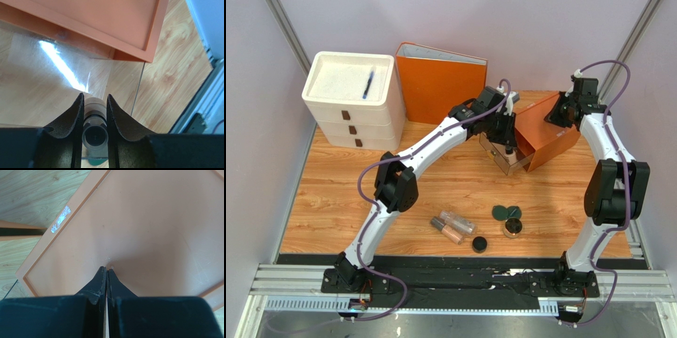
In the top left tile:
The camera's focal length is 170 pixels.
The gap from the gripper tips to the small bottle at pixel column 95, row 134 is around 1.9 in.
